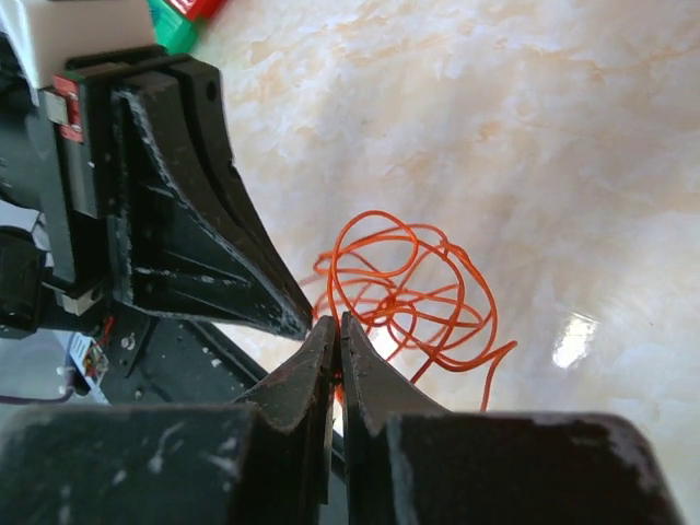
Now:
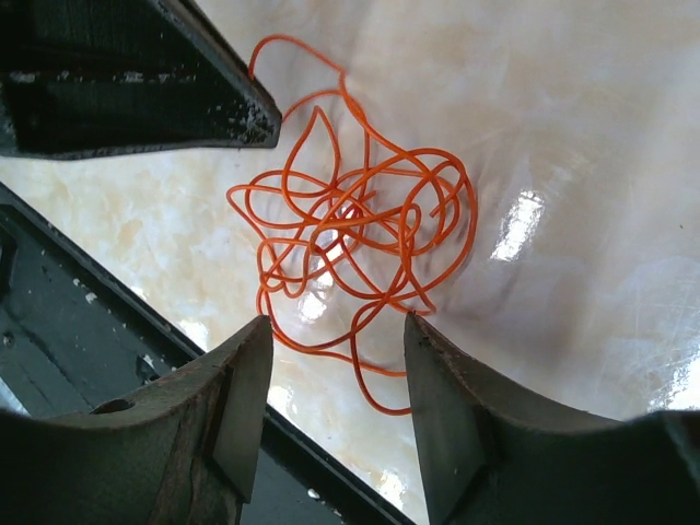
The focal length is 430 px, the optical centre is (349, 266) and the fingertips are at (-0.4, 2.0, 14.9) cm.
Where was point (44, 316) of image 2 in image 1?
[173, 376]
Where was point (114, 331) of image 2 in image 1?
[232, 390]
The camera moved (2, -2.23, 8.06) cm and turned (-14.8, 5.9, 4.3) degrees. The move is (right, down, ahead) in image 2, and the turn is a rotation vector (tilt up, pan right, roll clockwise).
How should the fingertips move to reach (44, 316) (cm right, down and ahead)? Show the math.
Match in image 1: (173, 376)
Lens distortion: small
Corrected for the turn = (173, 376) rotated by (14.8, -5.9, -4.3) degrees = (131, 280)
Disparity in x = 131 - 44 = 87 px
Pixels from centre = 131 - 349 = -218 px
Depth = (focal length × move right - pixels from centre × move ahead) / disparity = (430 × 2 - (-218) × 8.06) / 87 = (860 - (-1757.08)) / 87 = 2617.08 / 87 = 30.1 cm
Right of the camera ≈ -21.7 cm
Down from the camera ≈ 3.6 cm
Offset = (right, down, depth) - fingertips = (-21.7, 3.6, 30.1) - (-0.4, 2.0, 14.9) = (-21.3, 1.6, 15.2) cm
If I closed now, would that point be between the fingertips? no
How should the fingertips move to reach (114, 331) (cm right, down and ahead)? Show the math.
Match in image 1: (232, 390)
Lens distortion: small
Corrected for the turn = (232, 390) rotated by (14.8, -5.9, -4.3) degrees = (194, 288)
Disparity in x = 194 - 114 = 80 px
Pixels from centre = 194 - 349 = -155 px
Depth = (focal length × move right - pixels from centre × move ahead) / disparity = (430 × 2 - (-155) × 8.06) / 80 = (860 - (-1249.3)) / 80 = 2109.3 / 80 = 26.4 cm
Right of the camera ≈ -14.6 cm
Down from the camera ≈ 4.1 cm
Offset = (right, down, depth) - fingertips = (-14.6, 4.1, 26.4) - (-0.4, 2.0, 14.9) = (-14.2, 2.1, 11.5) cm
If I closed now, would that point be between the fingertips? no
